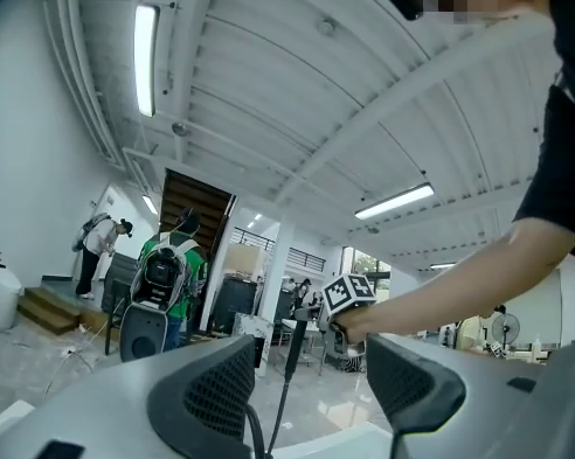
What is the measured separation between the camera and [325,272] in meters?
4.87

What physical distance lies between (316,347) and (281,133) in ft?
11.73

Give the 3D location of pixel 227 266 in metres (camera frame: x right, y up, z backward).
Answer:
(-1.510, -0.902, -4.271)

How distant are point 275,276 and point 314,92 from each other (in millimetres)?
2505

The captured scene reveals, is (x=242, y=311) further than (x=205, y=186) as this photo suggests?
No

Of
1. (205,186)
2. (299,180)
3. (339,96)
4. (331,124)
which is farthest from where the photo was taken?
(205,186)

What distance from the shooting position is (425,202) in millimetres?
2216

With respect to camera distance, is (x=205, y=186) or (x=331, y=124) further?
(x=205, y=186)

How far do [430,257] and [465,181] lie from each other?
9.970 ft

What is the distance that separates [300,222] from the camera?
3.39 metres

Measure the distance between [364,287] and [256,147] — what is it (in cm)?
242.6

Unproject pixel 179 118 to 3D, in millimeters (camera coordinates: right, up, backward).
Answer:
(-1220, 1253, -1726)

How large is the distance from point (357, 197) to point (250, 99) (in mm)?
2024

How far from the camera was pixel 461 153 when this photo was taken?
132.0cm

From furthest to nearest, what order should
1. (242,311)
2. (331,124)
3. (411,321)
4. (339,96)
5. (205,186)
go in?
(205,186)
(242,311)
(331,124)
(339,96)
(411,321)

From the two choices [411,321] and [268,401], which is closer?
[411,321]

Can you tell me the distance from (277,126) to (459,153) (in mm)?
2045

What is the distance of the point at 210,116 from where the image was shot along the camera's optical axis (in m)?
1.96

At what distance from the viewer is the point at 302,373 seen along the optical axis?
2302mm

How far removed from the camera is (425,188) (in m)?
1.61

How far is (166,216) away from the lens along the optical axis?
3.48 metres

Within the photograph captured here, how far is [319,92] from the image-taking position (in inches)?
56.24

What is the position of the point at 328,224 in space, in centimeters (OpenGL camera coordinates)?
(88.1, 11.0, -370.4)
